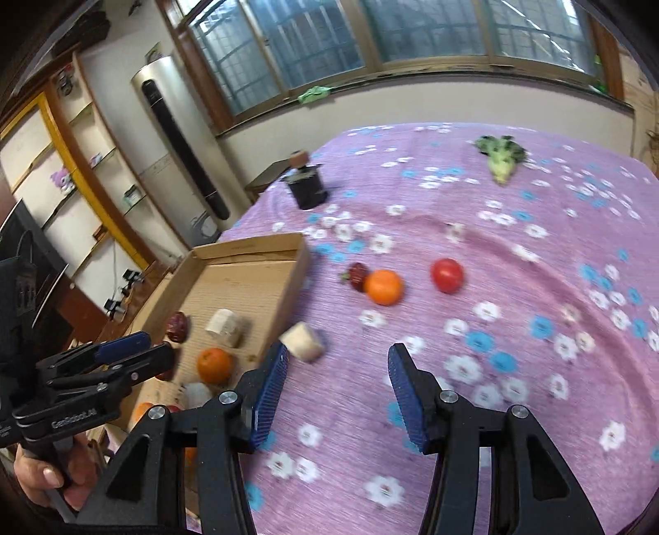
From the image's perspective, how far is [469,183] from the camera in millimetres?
314

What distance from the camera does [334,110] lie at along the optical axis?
3.919 ft

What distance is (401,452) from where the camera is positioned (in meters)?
0.142

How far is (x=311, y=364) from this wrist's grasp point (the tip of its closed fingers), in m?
0.094

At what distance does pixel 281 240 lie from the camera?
0.971 ft

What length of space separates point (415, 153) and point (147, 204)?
1.989 m

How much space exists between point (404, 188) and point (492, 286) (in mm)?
215

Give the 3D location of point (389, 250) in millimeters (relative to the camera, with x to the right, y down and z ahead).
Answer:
(58, -35, 271)

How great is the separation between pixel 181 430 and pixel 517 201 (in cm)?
38.3

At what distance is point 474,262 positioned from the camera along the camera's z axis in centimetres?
22.1

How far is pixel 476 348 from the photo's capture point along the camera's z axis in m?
0.173

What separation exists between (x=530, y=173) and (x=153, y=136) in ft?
7.400

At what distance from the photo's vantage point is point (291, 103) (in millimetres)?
1261

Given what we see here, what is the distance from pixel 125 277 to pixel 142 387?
1.847 metres

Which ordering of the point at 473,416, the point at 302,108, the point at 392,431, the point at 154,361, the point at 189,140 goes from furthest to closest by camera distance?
the point at 189,140
the point at 302,108
the point at 392,431
the point at 154,361
the point at 473,416

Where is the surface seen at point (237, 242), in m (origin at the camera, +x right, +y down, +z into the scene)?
(-0.132, -0.055, 0.320)

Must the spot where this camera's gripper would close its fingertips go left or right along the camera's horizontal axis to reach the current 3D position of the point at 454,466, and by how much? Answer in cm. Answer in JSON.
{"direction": "right", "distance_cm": 2.9}

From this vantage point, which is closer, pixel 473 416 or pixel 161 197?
pixel 473 416

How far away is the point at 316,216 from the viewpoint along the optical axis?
1.150ft

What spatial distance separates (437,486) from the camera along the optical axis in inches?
1.72

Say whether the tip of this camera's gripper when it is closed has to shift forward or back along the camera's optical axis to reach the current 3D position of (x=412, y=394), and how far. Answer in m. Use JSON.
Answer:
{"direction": "back", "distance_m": 0.049}

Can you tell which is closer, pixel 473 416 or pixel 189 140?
pixel 473 416

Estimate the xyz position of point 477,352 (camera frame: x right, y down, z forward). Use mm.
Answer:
(110, 54, 170)

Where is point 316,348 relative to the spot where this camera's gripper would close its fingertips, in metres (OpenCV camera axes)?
(-0.017, 0.017, 0.076)

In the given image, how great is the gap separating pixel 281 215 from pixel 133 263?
6.321 feet

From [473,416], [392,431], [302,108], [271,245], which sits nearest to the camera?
[473,416]

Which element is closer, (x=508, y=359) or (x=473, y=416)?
(x=473, y=416)
